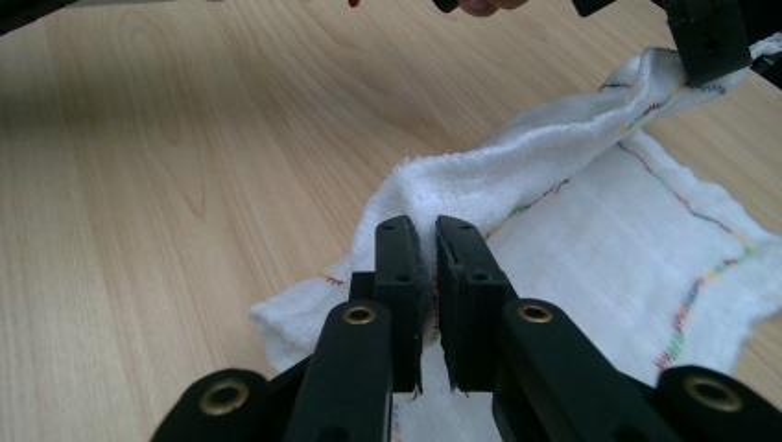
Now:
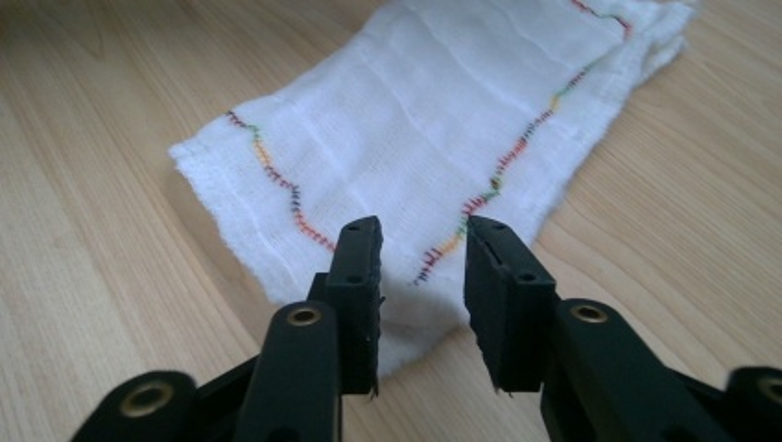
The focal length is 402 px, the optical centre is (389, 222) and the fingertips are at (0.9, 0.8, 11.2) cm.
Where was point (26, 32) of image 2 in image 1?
[133, 175]
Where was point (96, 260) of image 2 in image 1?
out of view
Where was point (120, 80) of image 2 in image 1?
[218, 247]
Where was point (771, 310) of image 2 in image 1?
out of view
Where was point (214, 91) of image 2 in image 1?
[307, 261]
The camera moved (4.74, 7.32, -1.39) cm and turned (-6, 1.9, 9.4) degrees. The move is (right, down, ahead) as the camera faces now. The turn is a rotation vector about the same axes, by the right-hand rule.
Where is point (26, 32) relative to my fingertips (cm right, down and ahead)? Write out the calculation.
Match in image 1: (133, 175)
Lens distortion: small
Corrected for the turn = (133, 175) rotated by (6, -1.9, -9.4) degrees = (103, 176)
Parallax in y = 176 - 32 = 144 px
Pixels from centre = 176 - 222 = -46 px
Depth = (focal length · move down - pixels from centre · move ahead) / parallax = (402 · 7.32 - (-46) · (-1.39)) / 144 = (2942.64 - 63.94) / 144 = 2878.7 / 144 = 20.0 cm
Right of the camera = (x - centre x) · depth / focal length = (26 - 389) · 20.0 / 402 = -18.1 cm
Down from the camera = (y - centre y) · depth / focal length = (32 - 222) · 20.0 / 402 = -9.5 cm
From the fingertips = (right, down, depth) - fingertips = (-18.1, -9.5, 20.0) - (0.9, 0.8, 11.2) = (-19.0, -10.3, 8.8) cm
Between the fingers? no
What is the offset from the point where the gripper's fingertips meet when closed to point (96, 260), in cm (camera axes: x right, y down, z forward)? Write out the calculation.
Match in image 1: out of view, so can't triangulate
Depth by eye ≈ 14.5 cm
Right of the camera = (x - centre x) · depth / focal length = (96 - 389) · 14.5 / 402 = -10.6 cm
Down from the camera = (y - centre y) · depth / focal length = (260 - 222) · 14.5 / 402 = 1.4 cm
From the fingertips = (right, down, depth) - fingertips = (-10.6, 1.4, 14.5) - (0.9, 0.8, 11.2) = (-11.5, 0.6, 3.3) cm
Between the fingers? no
